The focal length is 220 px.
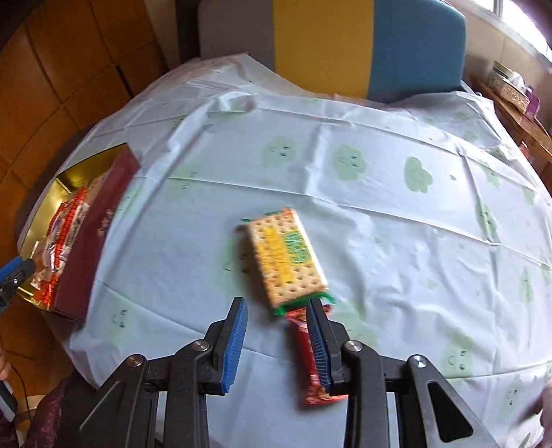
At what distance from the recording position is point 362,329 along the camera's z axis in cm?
16.7

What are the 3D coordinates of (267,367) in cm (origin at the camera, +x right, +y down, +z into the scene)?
(-0.7, 11.7, 15.6)

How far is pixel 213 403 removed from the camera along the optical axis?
0.14m

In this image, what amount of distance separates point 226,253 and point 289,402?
0.15m

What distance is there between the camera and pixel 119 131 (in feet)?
1.46

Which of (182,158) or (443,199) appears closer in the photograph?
(443,199)

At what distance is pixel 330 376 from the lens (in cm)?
6.1

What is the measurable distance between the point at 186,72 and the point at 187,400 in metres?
0.93

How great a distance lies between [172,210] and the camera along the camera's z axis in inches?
10.04

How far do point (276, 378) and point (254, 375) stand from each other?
0.059 ft

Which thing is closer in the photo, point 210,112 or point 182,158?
point 182,158

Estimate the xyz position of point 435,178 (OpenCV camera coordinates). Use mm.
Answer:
(224, -70, 252)

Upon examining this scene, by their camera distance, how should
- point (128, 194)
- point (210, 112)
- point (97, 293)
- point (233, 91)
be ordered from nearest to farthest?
1. point (97, 293)
2. point (128, 194)
3. point (210, 112)
4. point (233, 91)

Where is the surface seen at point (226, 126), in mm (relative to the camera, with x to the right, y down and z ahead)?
(-80, -162, 337)

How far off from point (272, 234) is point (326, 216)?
6.5 cm

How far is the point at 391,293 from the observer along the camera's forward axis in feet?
0.60

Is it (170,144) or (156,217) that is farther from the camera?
(170,144)

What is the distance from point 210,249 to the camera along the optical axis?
22.2 centimetres

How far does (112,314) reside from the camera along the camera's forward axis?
0.19 m

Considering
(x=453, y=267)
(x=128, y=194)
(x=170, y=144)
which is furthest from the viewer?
(x=170, y=144)

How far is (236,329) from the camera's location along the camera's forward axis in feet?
0.29

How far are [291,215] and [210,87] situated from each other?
476mm

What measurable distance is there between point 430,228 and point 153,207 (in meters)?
0.34
